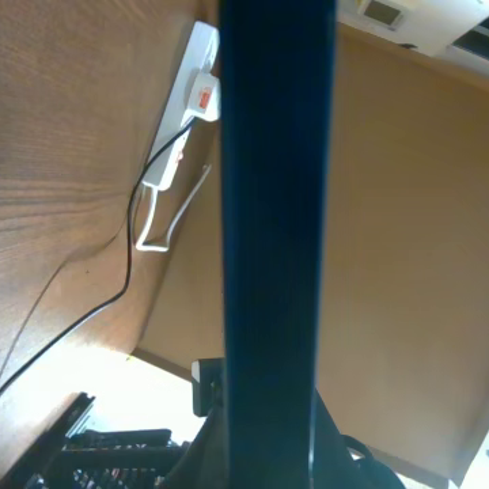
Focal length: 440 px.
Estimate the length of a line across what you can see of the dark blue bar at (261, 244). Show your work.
True span ≈ 1.3 cm
Endpoints: (223, 244), (321, 244)
Span in pixels = 321 - 223 = 98 px
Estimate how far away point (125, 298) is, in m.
0.69
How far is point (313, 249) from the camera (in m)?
0.06
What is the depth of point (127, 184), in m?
0.50
